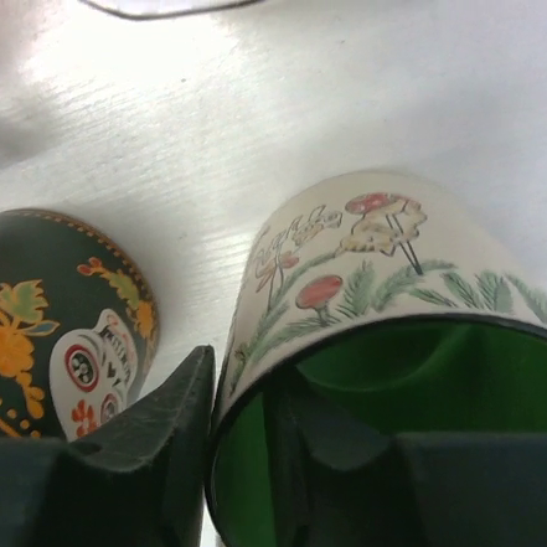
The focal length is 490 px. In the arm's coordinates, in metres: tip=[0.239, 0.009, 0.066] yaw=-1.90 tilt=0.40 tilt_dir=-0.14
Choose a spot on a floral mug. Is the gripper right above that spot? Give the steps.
Floral mug: pixel (378, 298)
Spot straight below the gripper: (238, 357)
Offset right in the picture ≈ 0.032 m
Offset up in the picture ≈ 0.039 m
Picture right, in the arm's axes = (cos(yaw), sin(yaw)) = (cos(-1.90), sin(-1.90)) = (-0.323, -0.946)
Picture up, in the arm's axes = (-sin(yaw), cos(yaw)) = (0.946, -0.323)
Move = offset right × picture right + offset up × picture up = 0.032 × (-0.323, -0.946) + 0.039 × (0.946, -0.323) = (0.027, -0.043) m
Target = tip + move = (0.239, 0.009) + (0.027, -0.043) = (0.266, -0.034) m
Distance to move = √(0.027² + (-0.043)²) = 0.051 m
Lined up (within 0.02 m)? 0.051 ≥ 0.02, so no
